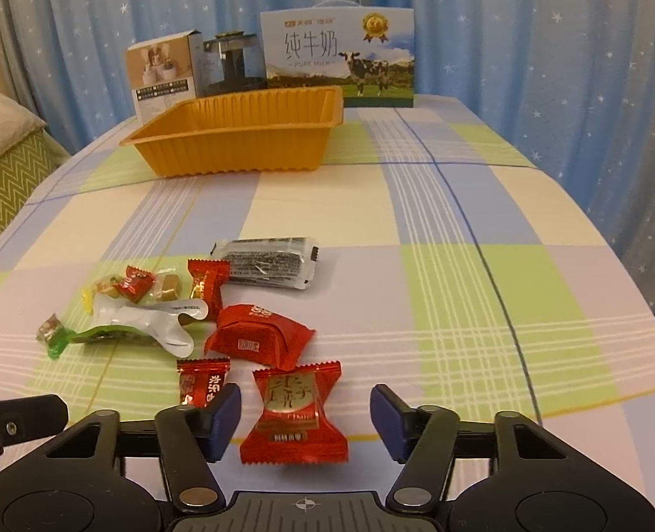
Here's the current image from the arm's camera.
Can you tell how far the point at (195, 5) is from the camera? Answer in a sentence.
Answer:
The distance between the camera and the point at (195, 5) comes out to 0.769 m.
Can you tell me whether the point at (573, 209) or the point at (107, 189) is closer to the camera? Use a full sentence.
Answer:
Between the point at (107, 189) and the point at (573, 209), the nearer to the camera turns out to be the point at (573, 209).
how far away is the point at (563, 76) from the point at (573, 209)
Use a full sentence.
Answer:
A string stretched from the point at (573, 209) to the point at (563, 76) would measure 0.528 m.
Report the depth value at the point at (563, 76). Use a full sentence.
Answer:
Along the camera's viewing axis, the point at (563, 76) is 0.633 m out.
